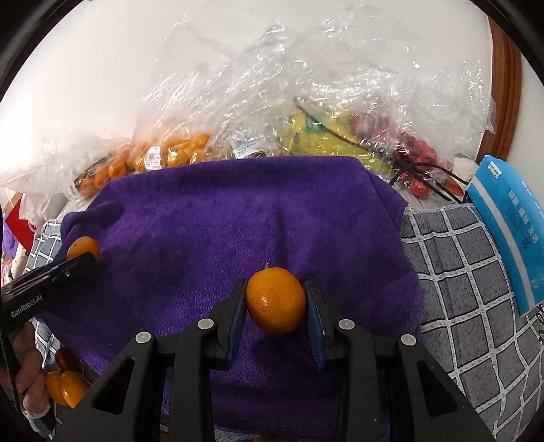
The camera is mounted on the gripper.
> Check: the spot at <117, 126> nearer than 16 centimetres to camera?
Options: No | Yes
No
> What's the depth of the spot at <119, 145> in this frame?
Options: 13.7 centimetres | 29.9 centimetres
29.9 centimetres
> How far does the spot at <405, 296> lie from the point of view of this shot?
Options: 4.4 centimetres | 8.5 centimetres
8.5 centimetres
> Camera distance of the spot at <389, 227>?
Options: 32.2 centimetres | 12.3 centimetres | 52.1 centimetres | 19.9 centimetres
12.3 centimetres
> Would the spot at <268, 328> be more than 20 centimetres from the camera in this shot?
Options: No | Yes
No
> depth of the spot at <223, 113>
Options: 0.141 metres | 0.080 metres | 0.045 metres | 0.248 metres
0.248 metres
